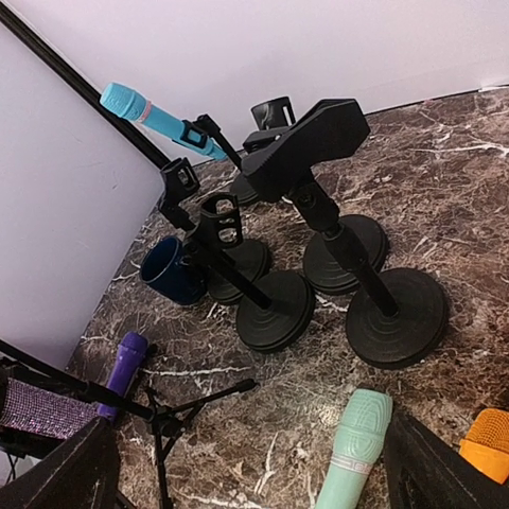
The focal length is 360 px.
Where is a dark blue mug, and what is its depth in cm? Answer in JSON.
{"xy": [172, 278], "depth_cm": 53.5}
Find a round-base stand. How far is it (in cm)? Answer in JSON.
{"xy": [396, 341], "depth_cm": 31.6}
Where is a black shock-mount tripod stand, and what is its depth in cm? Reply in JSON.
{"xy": [172, 429], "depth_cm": 40.1}
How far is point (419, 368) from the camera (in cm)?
30.3
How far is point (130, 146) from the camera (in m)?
0.957
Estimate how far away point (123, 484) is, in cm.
43.4
